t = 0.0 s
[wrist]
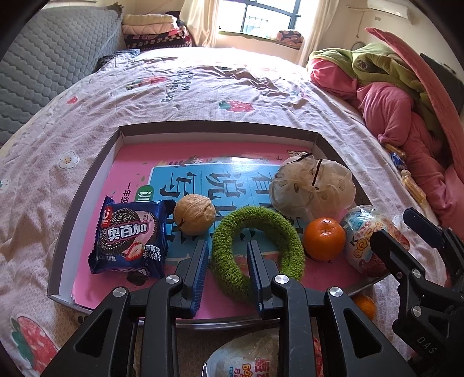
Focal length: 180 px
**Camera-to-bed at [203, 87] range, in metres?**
0.374 m

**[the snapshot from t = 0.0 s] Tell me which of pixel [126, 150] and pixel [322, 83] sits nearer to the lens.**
pixel [126, 150]

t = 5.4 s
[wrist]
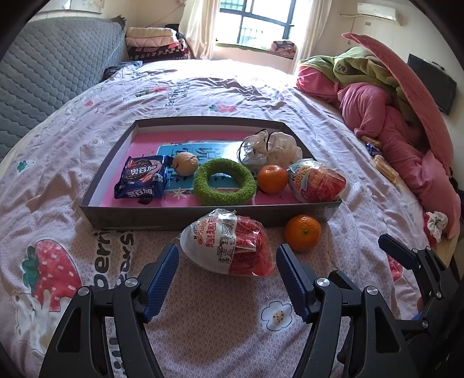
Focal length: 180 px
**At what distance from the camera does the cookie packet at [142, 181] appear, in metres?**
0.190 m

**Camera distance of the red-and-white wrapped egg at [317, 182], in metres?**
0.181 m

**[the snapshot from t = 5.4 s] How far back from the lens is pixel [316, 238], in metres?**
0.166 m

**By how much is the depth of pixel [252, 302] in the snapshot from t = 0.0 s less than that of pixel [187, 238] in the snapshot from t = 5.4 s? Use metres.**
0.030 m

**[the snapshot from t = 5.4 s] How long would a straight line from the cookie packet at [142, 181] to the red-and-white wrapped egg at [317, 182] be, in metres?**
0.199 m

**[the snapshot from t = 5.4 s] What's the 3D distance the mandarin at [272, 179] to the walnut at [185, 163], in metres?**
0.108 m

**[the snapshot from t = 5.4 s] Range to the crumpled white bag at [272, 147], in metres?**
0.240 m

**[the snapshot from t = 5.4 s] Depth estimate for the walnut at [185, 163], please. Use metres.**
0.215 m

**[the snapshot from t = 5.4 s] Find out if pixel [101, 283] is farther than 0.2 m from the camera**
no

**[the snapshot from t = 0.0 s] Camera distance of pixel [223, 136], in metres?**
0.239 m

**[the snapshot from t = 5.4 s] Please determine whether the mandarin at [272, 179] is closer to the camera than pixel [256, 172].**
yes

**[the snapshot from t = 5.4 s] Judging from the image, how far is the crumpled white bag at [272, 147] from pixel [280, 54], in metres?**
3.005 m

